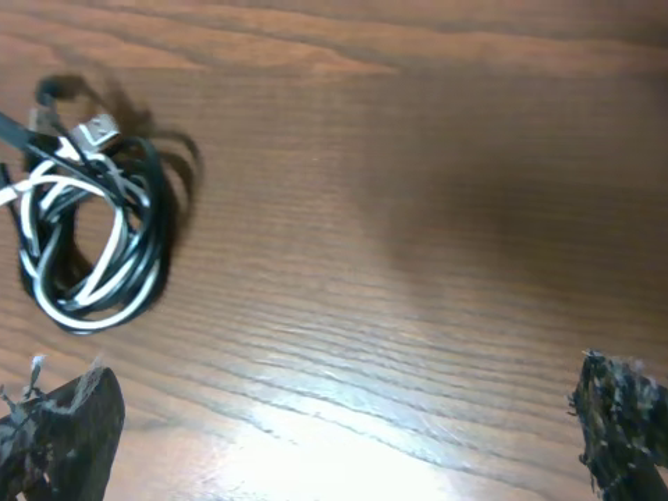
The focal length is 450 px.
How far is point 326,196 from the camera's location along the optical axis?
0.685 ft

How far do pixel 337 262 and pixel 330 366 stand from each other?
0.046 metres

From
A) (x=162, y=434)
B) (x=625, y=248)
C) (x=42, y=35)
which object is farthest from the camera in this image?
(x=42, y=35)

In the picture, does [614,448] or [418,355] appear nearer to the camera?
[614,448]

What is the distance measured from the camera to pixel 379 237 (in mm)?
200

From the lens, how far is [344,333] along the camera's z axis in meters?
0.200

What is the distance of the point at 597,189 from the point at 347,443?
5.81 inches

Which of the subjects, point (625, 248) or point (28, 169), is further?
point (28, 169)

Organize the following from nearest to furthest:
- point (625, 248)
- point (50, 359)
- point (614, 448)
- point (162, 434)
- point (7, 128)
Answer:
point (614, 448) < point (625, 248) < point (7, 128) < point (162, 434) < point (50, 359)

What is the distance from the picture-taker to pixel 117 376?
0.755ft

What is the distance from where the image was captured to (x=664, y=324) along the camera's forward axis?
168mm

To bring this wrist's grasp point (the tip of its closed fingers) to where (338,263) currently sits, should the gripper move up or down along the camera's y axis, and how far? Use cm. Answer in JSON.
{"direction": "up", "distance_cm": 2.8}

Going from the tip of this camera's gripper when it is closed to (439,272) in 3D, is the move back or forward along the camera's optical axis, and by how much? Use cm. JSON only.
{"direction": "forward", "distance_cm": 9.7}

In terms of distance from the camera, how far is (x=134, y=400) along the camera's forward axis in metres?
0.226

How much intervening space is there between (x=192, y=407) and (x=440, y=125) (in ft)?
0.572

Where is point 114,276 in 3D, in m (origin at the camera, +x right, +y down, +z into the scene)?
(-0.102, 0.012, 0.210)

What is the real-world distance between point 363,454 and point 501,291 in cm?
9.0

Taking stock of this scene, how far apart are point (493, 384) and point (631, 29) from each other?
15.4 cm

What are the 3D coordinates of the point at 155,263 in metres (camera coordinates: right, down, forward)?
(-0.086, 0.006, 0.217)

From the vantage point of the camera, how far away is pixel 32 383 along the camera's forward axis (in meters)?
0.244

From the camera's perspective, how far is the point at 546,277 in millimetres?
180

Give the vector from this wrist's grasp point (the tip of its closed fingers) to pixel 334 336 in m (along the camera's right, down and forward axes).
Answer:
(0.000, 0.004, 0.107)

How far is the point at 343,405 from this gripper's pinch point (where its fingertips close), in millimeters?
108

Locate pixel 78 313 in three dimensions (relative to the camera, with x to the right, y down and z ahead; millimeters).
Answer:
(-124, 31, 219)

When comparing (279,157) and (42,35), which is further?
(42,35)

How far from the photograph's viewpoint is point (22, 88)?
0.267 meters

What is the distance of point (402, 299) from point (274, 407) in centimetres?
7.6
